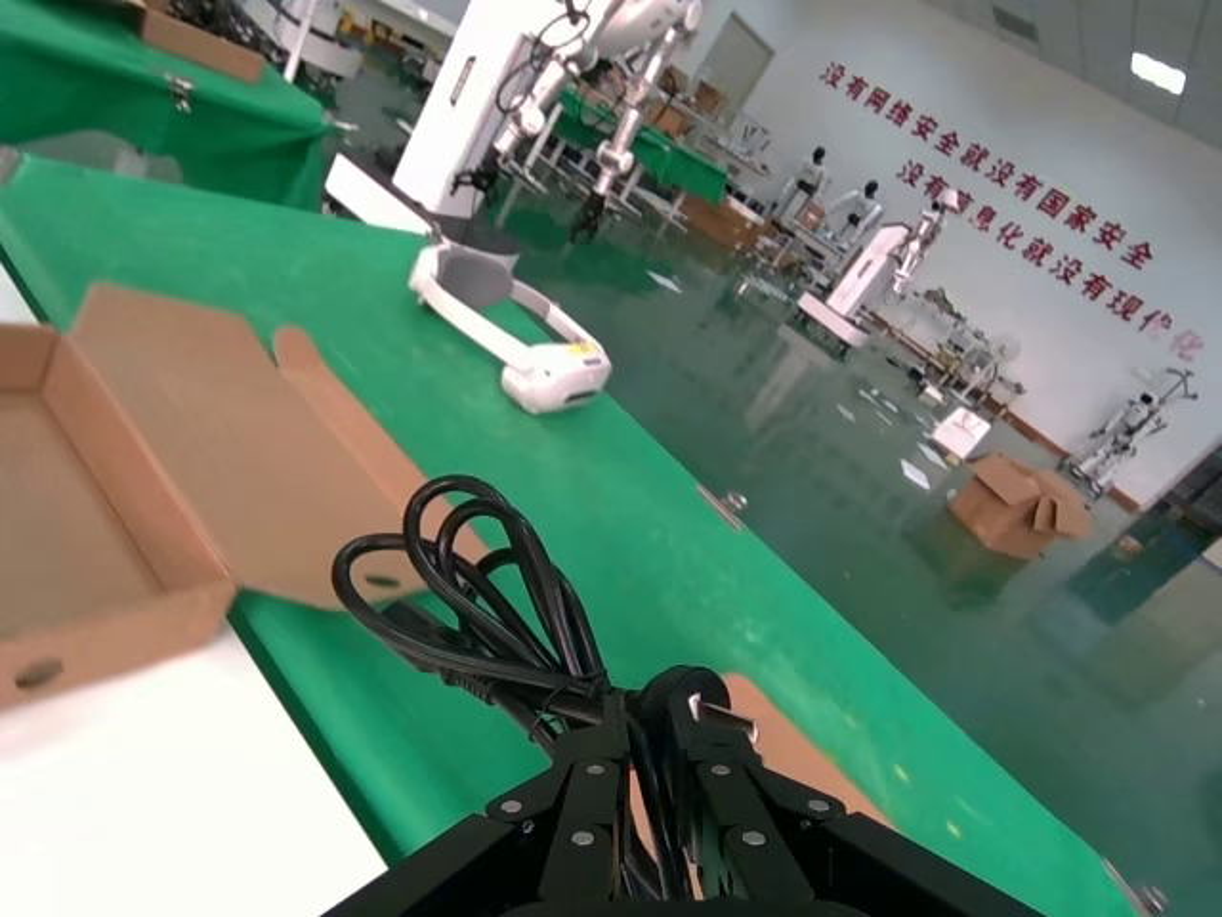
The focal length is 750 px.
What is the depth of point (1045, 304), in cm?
629.1
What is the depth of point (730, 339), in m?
4.524
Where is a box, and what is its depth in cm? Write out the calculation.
Location: (1016, 507)
Endpoints: (970, 483), (1073, 537)
Size in pixels = √((1073 − 970)² + (537 − 483)²) = 116 px
True size ≈ 50.8 cm
Distance = focal length × true size / size in pixels = 750 × 50.8 / 116 = 328.4 cm
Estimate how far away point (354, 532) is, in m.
0.521
